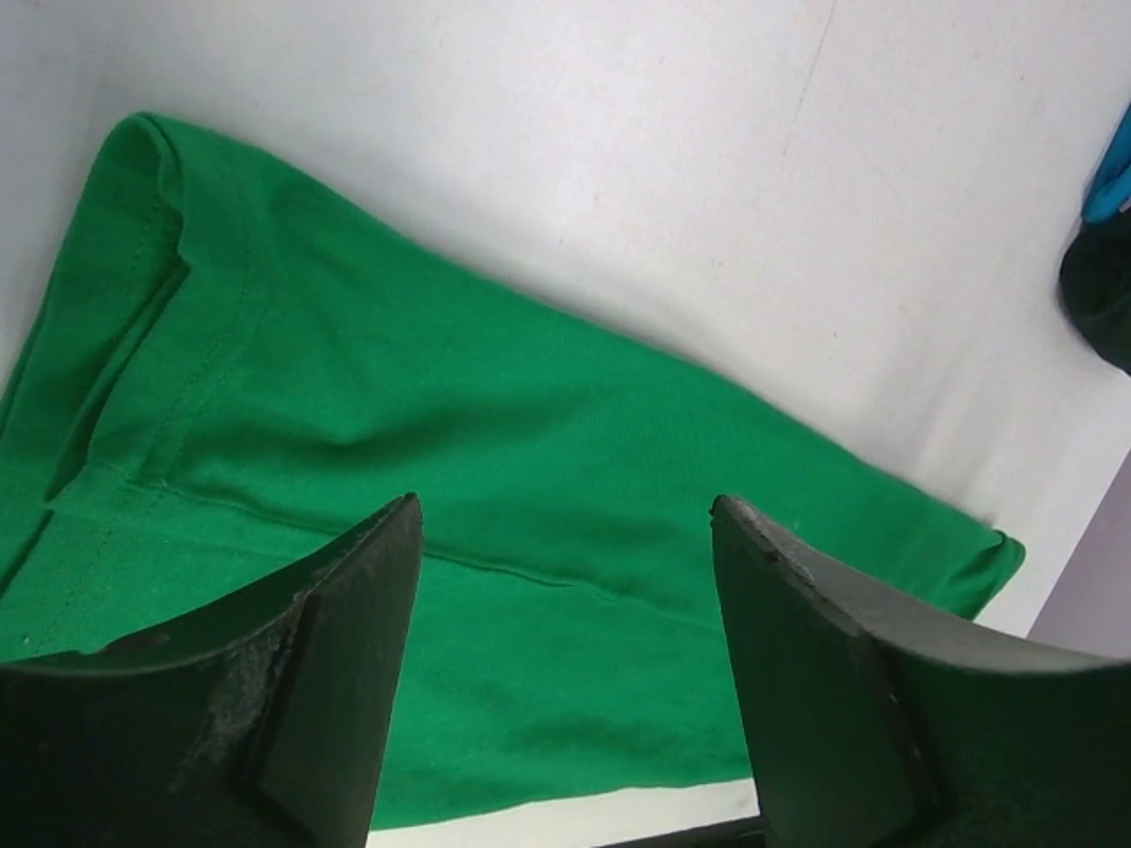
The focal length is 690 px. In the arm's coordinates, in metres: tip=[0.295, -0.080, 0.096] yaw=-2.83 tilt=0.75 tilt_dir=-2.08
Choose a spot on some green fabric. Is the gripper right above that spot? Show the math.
Green fabric: pixel (253, 366)
Where the gripper would land: (414, 403)
Gap right in the image ~ -0.044 m
Gap up in the image ~ 0.022 m
Image right, in the arm's axes = (cos(yaw), sin(yaw)) = (cos(-2.83), sin(-2.83)) = (-0.952, -0.307)
Image up, in the arm's axes = (-sin(yaw), cos(yaw)) = (0.307, -0.952)
Move = gap right * image right + gap up * image up = -0.044 * (-0.952, -0.307) + 0.022 * (0.307, -0.952) = (0.049, -0.007) m
Target = tip + move = (0.295, -0.080) + (0.049, -0.007) = (0.344, -0.087) m
Length of the move = sqrt(0.049**2 + (-0.007)**2) = 0.049 m
Lined up (within 0.02 m)? 0.049 >= 0.02, so no
